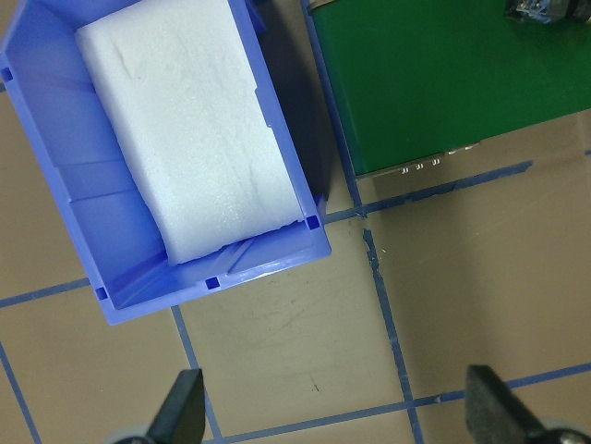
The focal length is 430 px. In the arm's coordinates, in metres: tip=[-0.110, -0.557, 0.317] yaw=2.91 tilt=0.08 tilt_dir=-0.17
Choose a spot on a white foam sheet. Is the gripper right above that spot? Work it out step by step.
White foam sheet: pixel (167, 62)
Spot straight below the gripper: (335, 241)
Gap right in the image: about -0.164 m
Gap up in the image: about 0.187 m
Image right, in the arm's axes = (cos(yaw), sin(yaw)) = (cos(2.91), sin(2.91)) = (-0.973, 0.230)
Image up, in the arm's axes = (-sin(yaw), cos(yaw)) = (-0.230, -0.973)
Move = gap right * image right + gap up * image up = -0.164 * (-0.973, 0.230) + 0.187 * (-0.230, -0.973) = (0.117, -0.220) m
New position = tip + move = (-0.110, -0.557) + (0.117, -0.220) = (0.007, -0.777) m
Length of the move = sqrt(0.117^2 + (-0.220)^2) = 0.249 m
Lined up (within 0.02 m)? 0.249 >= 0.02, so no
